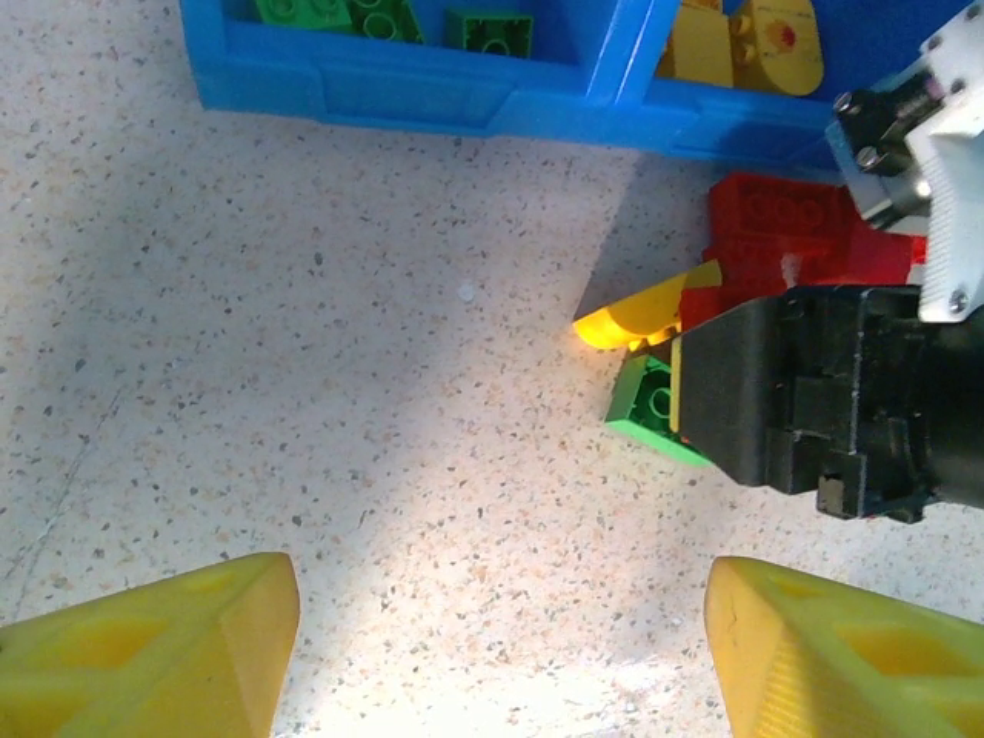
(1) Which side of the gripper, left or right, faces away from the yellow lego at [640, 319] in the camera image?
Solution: Left.
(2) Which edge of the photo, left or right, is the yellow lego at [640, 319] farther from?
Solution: Left.
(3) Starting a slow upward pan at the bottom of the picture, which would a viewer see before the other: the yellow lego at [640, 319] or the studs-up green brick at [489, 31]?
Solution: The yellow lego.
